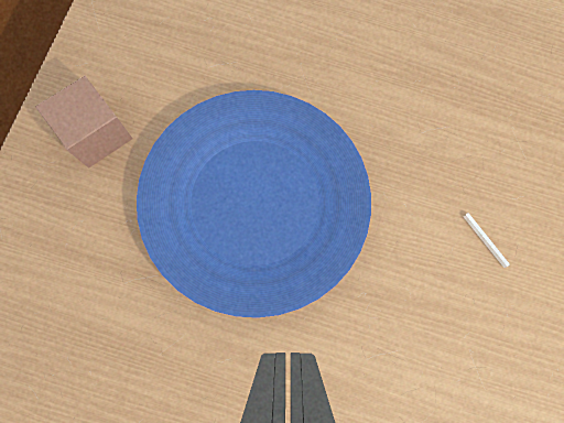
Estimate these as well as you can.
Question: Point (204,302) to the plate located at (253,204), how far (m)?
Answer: 0.087m.

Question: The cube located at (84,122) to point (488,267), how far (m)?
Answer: 0.336m.

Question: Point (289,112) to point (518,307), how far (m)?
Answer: 0.244m.

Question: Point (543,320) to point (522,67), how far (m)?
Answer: 0.226m.

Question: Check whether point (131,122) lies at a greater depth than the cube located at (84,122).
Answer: Yes.

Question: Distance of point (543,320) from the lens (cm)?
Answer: 34.1cm.

